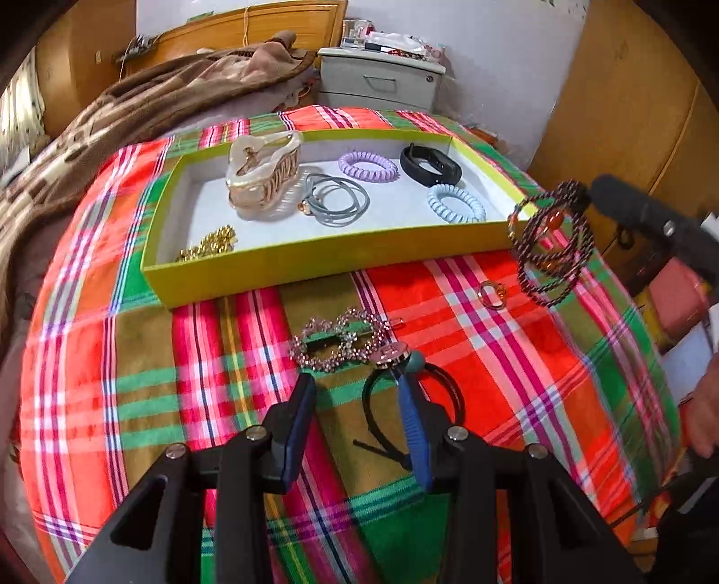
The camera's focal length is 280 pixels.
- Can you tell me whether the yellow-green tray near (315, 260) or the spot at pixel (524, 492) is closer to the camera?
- It looks like the spot at pixel (524, 492) is nearer.
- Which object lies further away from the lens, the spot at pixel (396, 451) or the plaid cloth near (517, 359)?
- I think the plaid cloth near (517, 359).
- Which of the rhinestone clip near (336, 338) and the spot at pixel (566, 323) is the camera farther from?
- I'd go with the spot at pixel (566, 323).
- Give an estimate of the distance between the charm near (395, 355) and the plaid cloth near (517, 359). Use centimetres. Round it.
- Just about 8 centimetres.
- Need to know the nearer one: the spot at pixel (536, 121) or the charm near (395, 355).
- Should be the charm near (395, 355).
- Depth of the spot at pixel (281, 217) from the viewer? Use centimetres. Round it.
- The depth is 18 centimetres.
